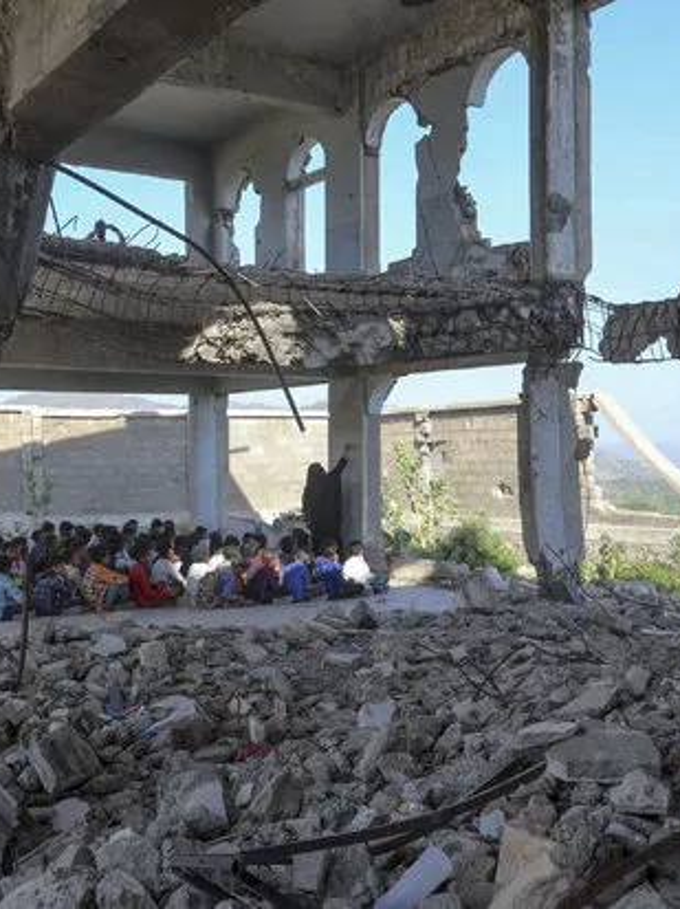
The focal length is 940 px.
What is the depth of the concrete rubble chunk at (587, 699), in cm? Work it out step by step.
Edges: (567, 719), (613, 680)
Actual size ≈ 24.3 cm
Size in the image = √((613 - 567)² + (719 - 680)²) = 60 px
Depth = focal length × actual size / size in the image = 940 × 24.3 / 60 = 380.7 cm
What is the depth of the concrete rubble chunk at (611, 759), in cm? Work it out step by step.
Edges: (546, 755), (661, 755)
Actual size ≈ 36.9 cm
Size in the image = 661 - 546 = 115 px
Depth = focal length × actual size / size in the image = 940 × 36.9 / 115 = 301.6 cm
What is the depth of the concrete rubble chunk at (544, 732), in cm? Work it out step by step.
Edges: (516, 734), (578, 732)
Actual size ≈ 23.0 cm
Size in the image = √((578 - 516)² + (734 - 732)²) = 62 px
Depth = focal length × actual size / size in the image = 940 × 23.0 / 62 = 348.7 cm
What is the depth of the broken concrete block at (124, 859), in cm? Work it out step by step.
Edges: (95, 850), (161, 871)
Actual size ≈ 23.1 cm
Size in the image = √((161 - 95)² + (871 - 850)²) = 69 px
Depth = focal length × actual size / size in the image = 940 × 23.1 / 69 = 314.7 cm
